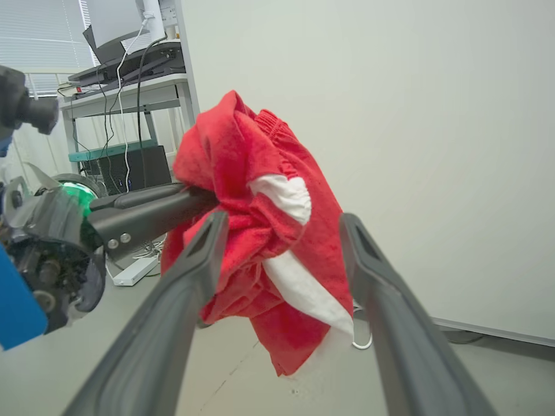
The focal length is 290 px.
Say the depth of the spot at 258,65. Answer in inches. 28
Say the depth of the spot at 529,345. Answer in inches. 27
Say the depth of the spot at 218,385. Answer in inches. 27
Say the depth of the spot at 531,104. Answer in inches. 19
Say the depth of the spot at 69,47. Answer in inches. 93
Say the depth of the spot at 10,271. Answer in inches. 4
